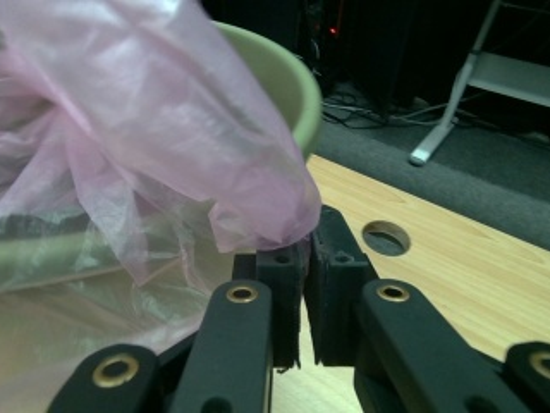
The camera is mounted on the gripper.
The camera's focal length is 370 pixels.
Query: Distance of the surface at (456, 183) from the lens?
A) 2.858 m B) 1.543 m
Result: B
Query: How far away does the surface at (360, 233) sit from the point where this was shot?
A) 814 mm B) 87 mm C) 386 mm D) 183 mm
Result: C
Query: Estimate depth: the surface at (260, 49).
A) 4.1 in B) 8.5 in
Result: B
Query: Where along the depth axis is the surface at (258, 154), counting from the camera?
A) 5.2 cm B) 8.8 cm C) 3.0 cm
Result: B
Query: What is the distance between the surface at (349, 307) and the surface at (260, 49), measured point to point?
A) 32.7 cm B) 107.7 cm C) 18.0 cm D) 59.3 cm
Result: C
